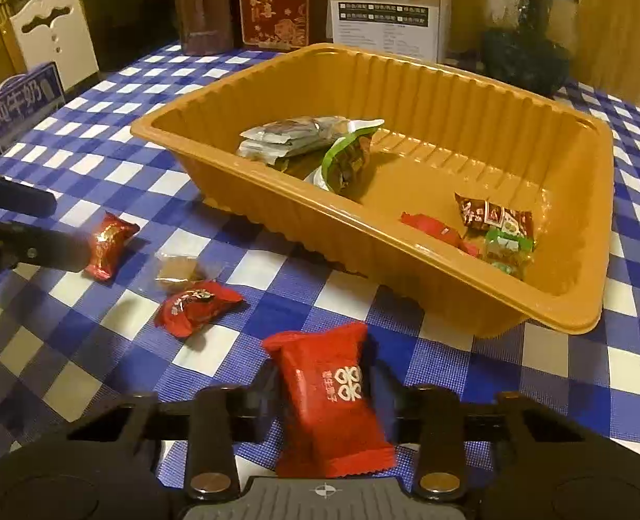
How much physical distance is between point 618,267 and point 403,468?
0.206 m

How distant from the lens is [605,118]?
38.3cm

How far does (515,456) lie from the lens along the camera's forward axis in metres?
0.059

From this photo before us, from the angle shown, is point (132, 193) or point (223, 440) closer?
point (223, 440)

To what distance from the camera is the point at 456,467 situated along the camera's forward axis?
59mm

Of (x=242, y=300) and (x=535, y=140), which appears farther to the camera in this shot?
(x=535, y=140)

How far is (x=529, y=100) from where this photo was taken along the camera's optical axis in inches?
9.66

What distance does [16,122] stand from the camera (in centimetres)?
65.2

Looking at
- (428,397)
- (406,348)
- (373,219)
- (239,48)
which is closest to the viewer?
(428,397)

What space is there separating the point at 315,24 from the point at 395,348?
0.476 metres

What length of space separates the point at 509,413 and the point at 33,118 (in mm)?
1015

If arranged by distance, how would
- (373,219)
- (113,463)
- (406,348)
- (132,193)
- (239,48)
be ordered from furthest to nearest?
1. (239,48)
2. (132,193)
3. (406,348)
4. (373,219)
5. (113,463)

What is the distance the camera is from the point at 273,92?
302 millimetres

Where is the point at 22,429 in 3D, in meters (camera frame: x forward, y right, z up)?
(0.145, -0.156, -0.086)

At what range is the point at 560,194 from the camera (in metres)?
0.242

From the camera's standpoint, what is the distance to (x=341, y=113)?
0.349m

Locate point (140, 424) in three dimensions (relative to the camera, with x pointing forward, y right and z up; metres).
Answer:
(0.070, -0.037, -0.034)

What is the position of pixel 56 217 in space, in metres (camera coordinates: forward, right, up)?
(0.263, -0.212, 0.036)

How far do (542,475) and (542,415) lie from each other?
2.2 cm

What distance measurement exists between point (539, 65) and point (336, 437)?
469 mm

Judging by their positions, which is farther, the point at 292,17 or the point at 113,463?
the point at 292,17

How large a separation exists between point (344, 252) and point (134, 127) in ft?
0.509

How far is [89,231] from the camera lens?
0.249 meters
